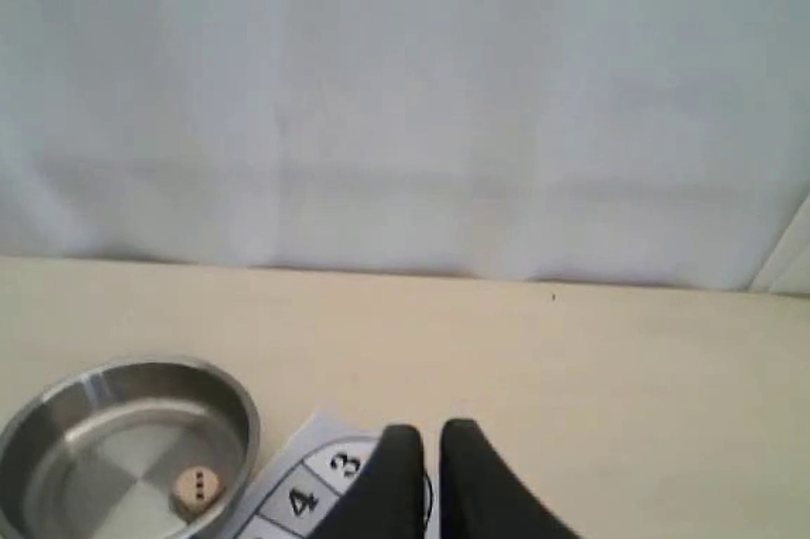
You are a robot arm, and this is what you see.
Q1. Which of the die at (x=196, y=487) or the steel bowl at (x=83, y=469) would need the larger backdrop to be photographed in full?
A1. the steel bowl

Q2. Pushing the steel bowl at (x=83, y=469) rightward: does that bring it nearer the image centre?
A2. yes

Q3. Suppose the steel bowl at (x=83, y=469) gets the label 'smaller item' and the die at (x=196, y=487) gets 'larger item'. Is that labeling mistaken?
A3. yes

